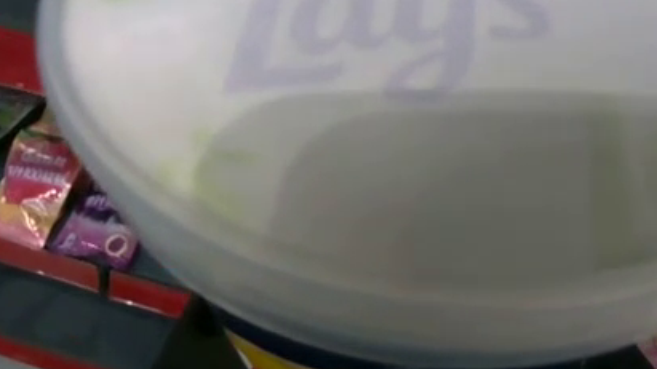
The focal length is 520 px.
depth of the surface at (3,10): 0.372 m
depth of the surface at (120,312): 1.054 m
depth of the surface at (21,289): 1.062 m
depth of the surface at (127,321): 1.047 m
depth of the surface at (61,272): 0.724 m
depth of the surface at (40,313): 1.039 m
